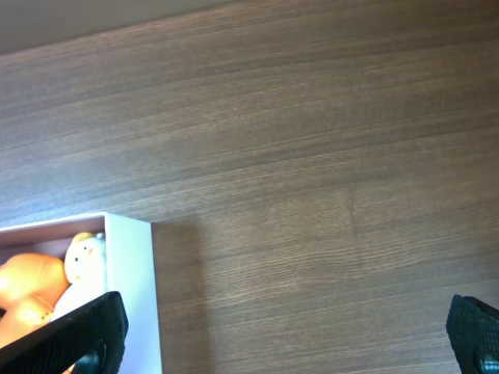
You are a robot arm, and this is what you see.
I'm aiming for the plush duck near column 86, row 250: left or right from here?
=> Easy: left.
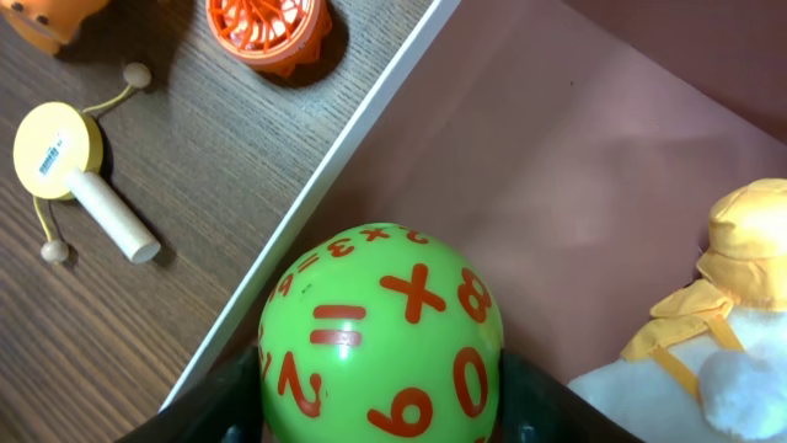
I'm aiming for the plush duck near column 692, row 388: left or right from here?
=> Easy: right.
